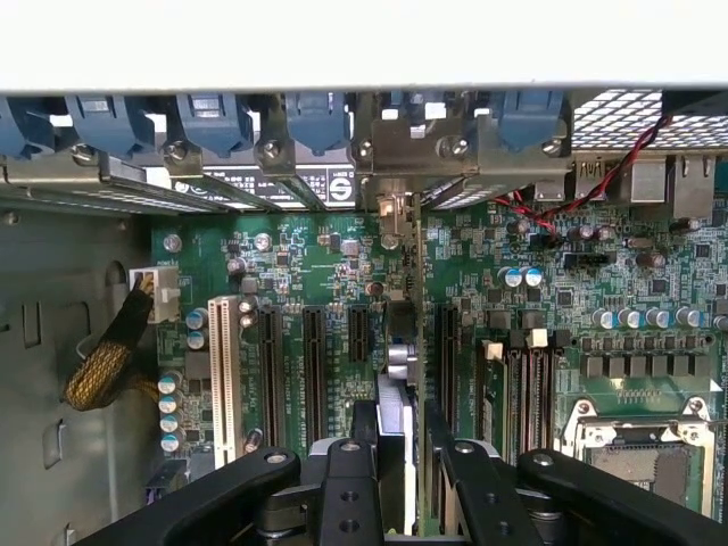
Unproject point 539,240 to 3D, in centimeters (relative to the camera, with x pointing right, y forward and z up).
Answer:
(8.1, 20.4, 1.7)

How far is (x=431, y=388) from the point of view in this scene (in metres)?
0.213

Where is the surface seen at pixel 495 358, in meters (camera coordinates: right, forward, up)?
(0.057, 0.193, -0.035)

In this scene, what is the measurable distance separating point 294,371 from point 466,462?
0.126 m

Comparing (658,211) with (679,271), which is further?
(679,271)

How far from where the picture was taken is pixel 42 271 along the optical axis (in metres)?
0.146

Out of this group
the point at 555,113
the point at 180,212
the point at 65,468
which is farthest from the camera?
the point at 180,212

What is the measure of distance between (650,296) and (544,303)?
0.169 ft

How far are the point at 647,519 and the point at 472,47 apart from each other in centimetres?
8.2

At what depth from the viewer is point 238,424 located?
8.14 inches

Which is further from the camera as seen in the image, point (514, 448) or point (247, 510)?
point (514, 448)

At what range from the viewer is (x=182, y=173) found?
98mm

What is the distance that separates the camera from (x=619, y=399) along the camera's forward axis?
0.706 feet

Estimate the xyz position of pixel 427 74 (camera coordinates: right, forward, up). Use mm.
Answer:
(8, 55, 25)

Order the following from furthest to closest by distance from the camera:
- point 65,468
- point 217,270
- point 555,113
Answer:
point 217,270 → point 65,468 → point 555,113

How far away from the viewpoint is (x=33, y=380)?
0.142 metres

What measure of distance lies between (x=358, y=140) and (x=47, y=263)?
12.0 cm

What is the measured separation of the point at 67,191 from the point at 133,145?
3.5 cm

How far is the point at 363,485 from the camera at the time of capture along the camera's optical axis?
88 mm

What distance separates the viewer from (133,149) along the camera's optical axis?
0.090 m

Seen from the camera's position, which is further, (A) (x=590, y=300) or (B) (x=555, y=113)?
(A) (x=590, y=300)

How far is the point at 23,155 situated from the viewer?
89mm
